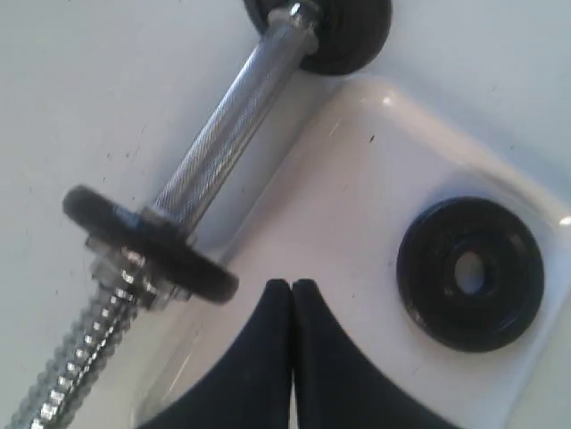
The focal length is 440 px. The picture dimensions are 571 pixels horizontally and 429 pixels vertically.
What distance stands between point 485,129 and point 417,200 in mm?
66

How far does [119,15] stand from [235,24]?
7.2 cm

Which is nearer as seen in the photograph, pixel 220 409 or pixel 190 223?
pixel 220 409

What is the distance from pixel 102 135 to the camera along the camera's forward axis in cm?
26.7

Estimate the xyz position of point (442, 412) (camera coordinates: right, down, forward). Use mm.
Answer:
(91, 125, 255)

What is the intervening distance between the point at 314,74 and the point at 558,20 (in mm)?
175

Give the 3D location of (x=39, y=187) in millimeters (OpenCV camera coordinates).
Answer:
(-143, -4, 259)

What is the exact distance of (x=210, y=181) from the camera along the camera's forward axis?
0.216 meters

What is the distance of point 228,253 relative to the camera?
0.263 m

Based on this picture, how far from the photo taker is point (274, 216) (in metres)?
0.268

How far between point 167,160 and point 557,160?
247mm

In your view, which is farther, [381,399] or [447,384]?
[447,384]

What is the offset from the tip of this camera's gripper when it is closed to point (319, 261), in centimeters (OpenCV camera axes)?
(2.0, 0.8, 14.5)

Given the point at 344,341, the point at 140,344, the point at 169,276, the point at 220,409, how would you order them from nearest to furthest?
the point at 220,409, the point at 344,341, the point at 169,276, the point at 140,344

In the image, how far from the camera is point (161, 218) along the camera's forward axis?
20.3 centimetres

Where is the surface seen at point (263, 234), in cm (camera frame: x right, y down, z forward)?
(-1.2, 2.4, 26.6)

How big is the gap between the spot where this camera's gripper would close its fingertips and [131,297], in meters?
0.108

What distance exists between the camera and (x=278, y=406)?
6.4 centimetres

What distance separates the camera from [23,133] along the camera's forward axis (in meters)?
0.264

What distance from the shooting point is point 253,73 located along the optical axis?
0.225 meters

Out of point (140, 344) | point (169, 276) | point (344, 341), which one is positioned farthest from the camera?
point (140, 344)

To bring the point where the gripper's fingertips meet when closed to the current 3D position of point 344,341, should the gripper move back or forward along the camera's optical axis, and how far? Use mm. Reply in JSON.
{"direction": "back", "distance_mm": 35}

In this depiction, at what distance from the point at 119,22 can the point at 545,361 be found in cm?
33.2

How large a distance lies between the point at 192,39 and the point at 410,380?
24.5 centimetres

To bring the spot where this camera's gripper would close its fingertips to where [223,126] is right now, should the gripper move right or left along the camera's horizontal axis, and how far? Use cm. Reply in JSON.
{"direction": "left", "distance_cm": 3.2}

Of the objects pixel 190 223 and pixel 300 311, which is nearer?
pixel 300 311

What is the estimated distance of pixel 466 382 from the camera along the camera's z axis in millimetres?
258
